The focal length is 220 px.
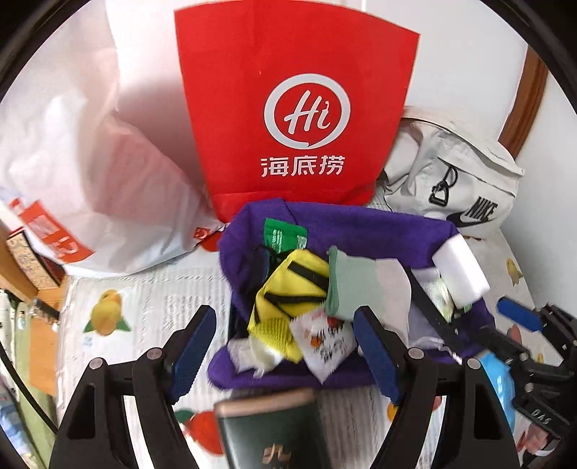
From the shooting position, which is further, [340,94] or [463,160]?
[463,160]

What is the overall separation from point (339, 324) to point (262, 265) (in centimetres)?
9.7

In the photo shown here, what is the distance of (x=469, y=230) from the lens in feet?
0.96

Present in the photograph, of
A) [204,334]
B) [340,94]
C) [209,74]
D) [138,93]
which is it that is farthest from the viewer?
[138,93]

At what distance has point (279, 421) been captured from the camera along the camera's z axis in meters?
0.12

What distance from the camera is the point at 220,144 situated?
0.20 metres

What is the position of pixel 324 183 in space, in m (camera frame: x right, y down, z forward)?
(0.048, -0.083, 0.261)

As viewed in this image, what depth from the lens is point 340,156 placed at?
0.23 meters

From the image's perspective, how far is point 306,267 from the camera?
0.23 meters

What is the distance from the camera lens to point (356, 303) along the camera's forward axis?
19.1cm

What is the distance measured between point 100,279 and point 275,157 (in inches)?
11.28

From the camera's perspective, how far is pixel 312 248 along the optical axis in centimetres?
27.2

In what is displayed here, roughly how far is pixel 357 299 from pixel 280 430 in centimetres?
13.2

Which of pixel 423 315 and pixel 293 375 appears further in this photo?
pixel 423 315

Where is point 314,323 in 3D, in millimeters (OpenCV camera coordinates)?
(25, 62, 182)

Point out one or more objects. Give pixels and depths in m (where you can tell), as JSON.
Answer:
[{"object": "yellow mesh pouch", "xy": [288, 285]}, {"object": "red paper bag", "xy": [295, 107], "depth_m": 0.175}, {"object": "white snack packet", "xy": [321, 343], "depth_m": 0.178}, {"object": "fruit-print tablecloth", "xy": [151, 289], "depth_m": 0.236}, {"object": "dark green box", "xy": [273, 429], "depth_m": 0.120}]

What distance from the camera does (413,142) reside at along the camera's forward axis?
0.24 metres

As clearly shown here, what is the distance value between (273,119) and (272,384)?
23.6 cm
